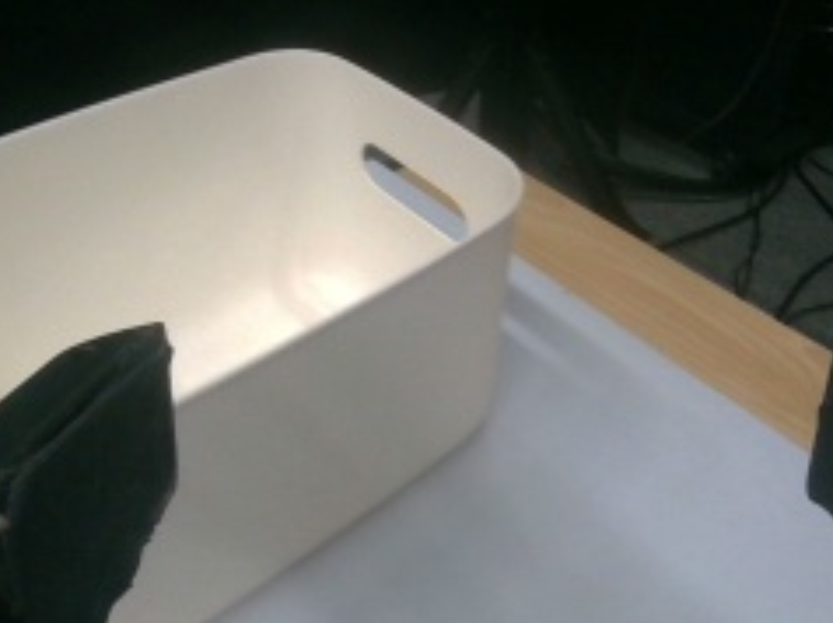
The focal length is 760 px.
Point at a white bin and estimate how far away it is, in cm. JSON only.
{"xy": [187, 208], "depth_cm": 40.4}
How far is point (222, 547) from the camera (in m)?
0.287
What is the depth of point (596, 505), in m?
0.364
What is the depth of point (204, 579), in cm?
29.2
